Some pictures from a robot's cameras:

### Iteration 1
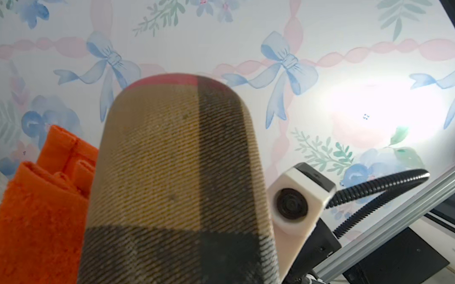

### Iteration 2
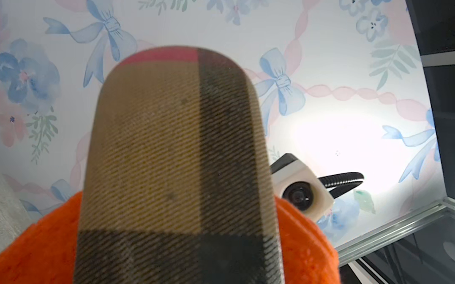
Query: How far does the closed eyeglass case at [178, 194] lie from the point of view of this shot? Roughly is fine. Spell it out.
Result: Eight centimetres.
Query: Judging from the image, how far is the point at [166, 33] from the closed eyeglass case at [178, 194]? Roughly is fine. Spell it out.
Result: Sixty centimetres.
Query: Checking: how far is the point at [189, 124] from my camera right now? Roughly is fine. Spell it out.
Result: Nine centimetres.
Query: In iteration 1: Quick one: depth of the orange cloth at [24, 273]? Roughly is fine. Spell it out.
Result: Ten centimetres.
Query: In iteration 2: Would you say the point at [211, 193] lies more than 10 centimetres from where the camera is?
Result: No.
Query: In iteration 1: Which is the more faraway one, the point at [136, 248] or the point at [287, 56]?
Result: The point at [287, 56].
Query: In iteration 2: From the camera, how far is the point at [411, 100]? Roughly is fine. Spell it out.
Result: Seventy-two centimetres.
